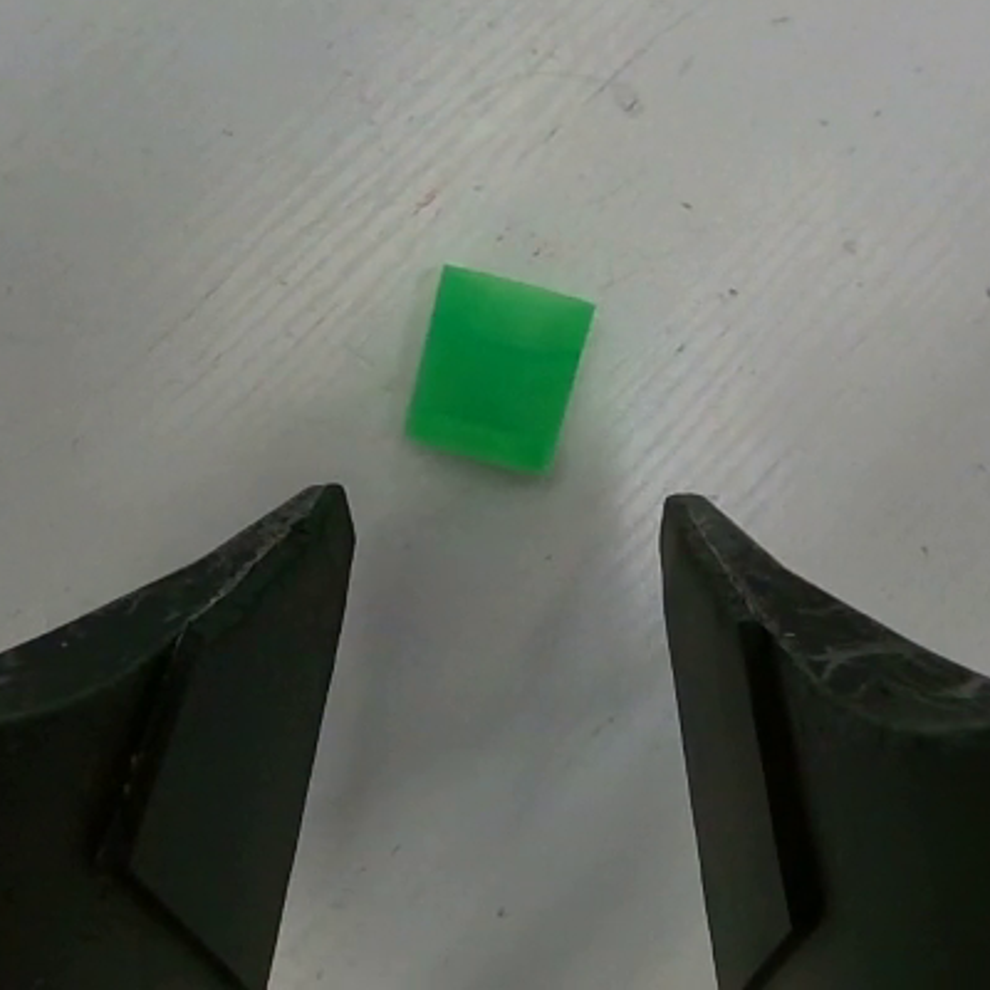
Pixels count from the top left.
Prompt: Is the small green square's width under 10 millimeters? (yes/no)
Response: No.

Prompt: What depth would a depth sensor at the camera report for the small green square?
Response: 164 millimeters.

